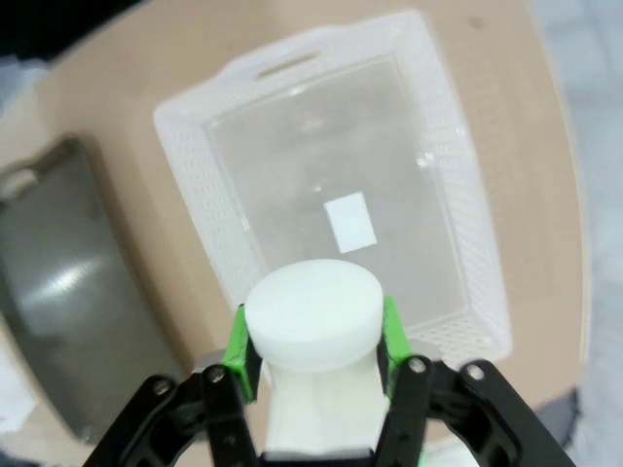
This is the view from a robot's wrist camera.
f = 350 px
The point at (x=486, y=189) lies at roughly 309mm from the camera.
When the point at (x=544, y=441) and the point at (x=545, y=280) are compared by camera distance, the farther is the point at (x=545, y=280).
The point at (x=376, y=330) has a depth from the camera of 123mm.
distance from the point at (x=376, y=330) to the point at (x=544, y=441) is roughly 71mm
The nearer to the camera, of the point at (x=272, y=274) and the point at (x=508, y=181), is the point at (x=272, y=274).
